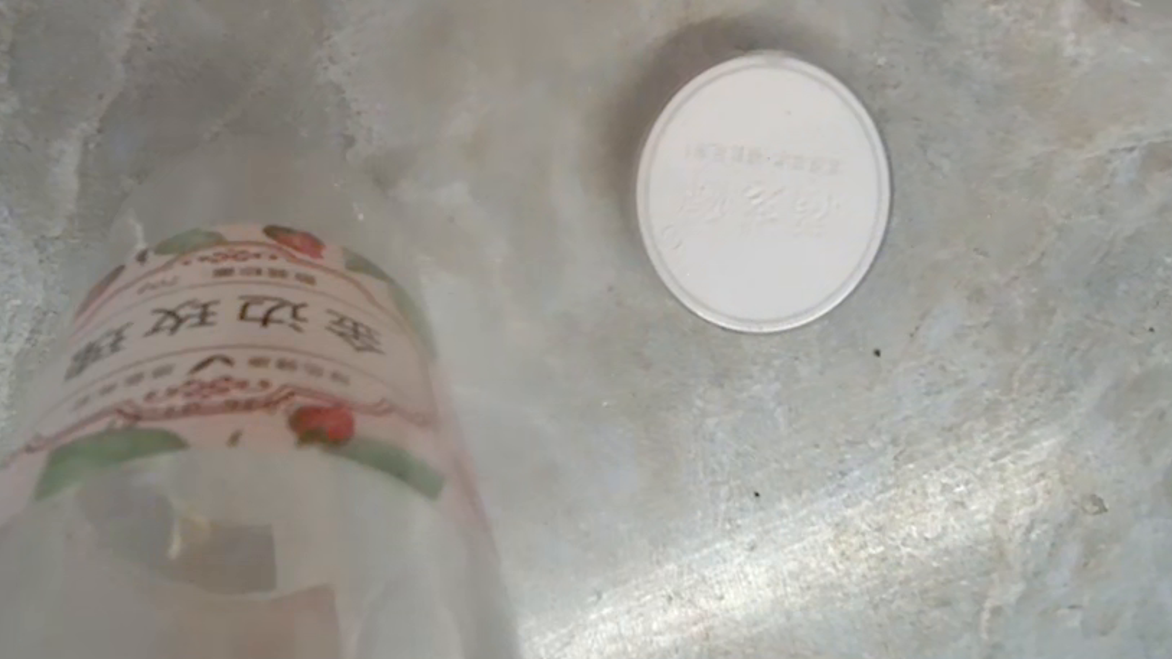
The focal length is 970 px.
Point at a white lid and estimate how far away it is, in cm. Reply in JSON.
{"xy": [758, 162], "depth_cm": 23.3}
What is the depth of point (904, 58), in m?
0.248
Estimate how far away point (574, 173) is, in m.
0.242
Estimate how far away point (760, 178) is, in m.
0.233
